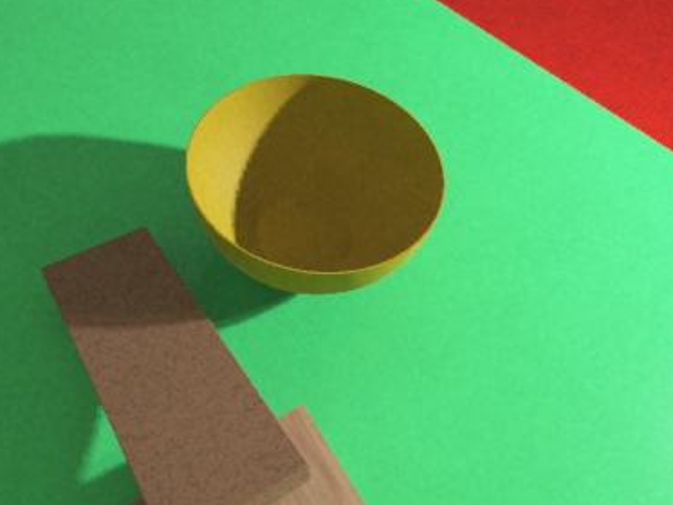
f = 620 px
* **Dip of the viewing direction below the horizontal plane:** 56°
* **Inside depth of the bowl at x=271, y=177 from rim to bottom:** 7 centimeters
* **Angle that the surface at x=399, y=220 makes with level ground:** 54°
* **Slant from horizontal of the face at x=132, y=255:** 16°
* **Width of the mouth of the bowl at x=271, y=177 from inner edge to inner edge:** 15 centimeters
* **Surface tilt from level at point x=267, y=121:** 66°
